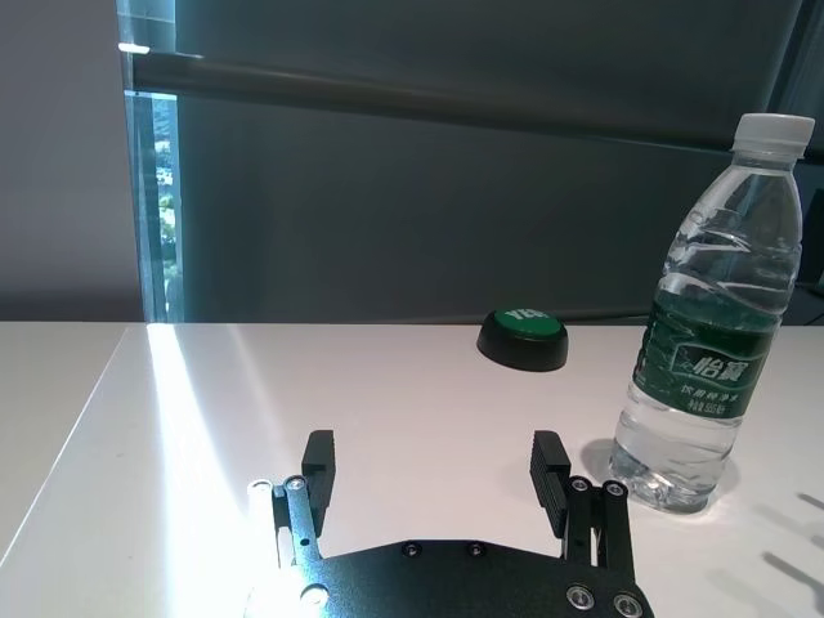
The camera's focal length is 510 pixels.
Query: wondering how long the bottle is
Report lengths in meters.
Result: ~0.227m
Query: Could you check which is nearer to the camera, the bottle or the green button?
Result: The bottle
